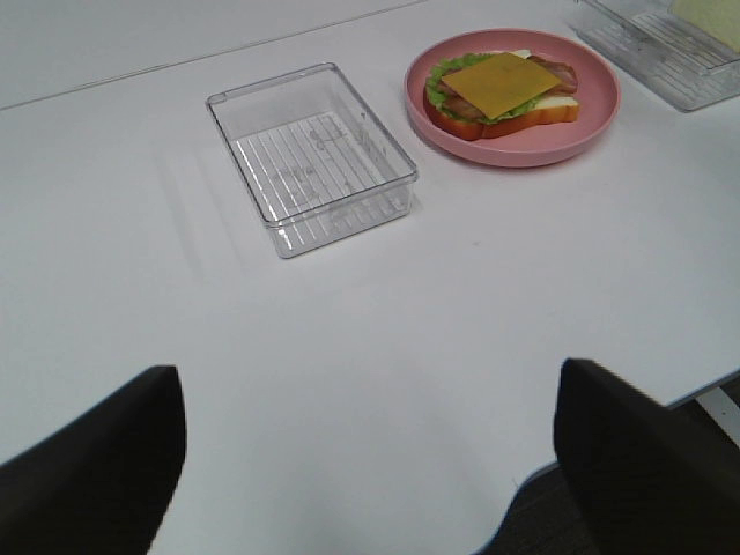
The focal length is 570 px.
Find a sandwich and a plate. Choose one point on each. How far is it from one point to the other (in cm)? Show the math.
Sandwich: at (489, 95), depth ≈ 55.5 cm
Plate: at (540, 145), depth ≈ 54.8 cm
Offset across the image ≈ 6.8 cm
Depth offset = 55.5 - 54.8 = 0.7 cm
Distance = √(offset across the image² + depth offset²) = √(6.8² + 0.7²) = 6.8 cm
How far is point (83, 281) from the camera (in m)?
0.46
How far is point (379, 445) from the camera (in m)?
0.37
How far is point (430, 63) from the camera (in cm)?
61.8
